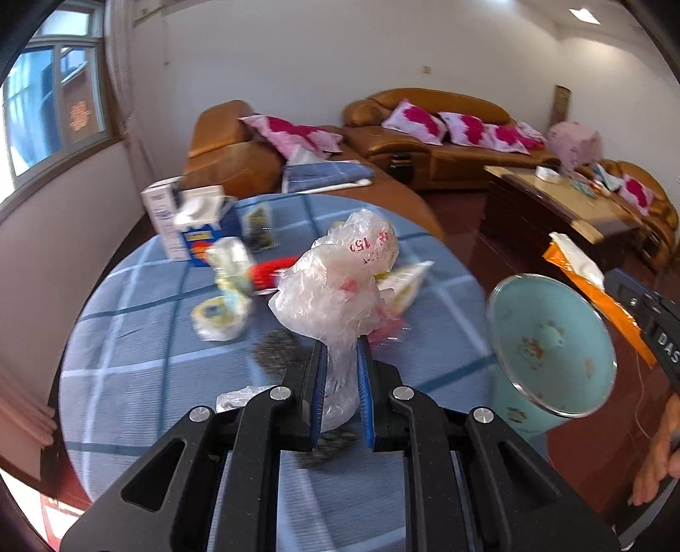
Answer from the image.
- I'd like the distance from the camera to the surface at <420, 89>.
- roughly 1989 millimetres
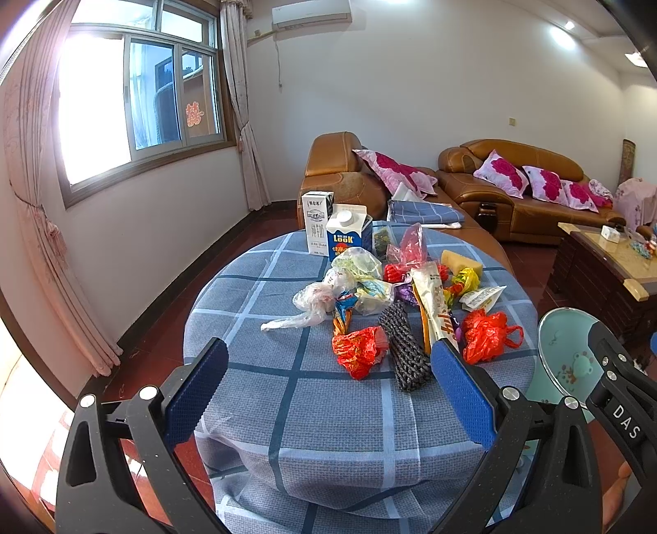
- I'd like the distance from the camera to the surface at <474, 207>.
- roughly 1634 millimetres
